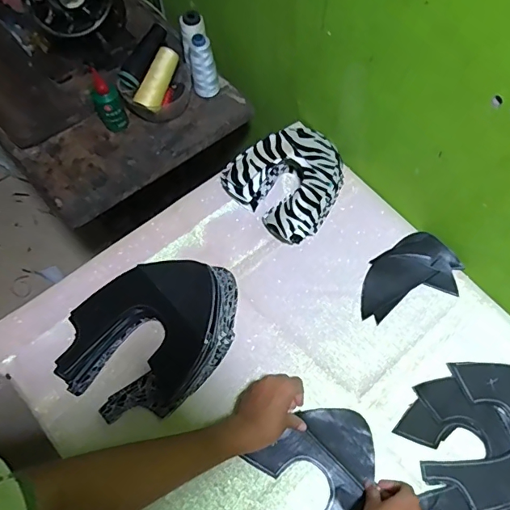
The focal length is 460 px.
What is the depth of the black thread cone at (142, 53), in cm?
77.1
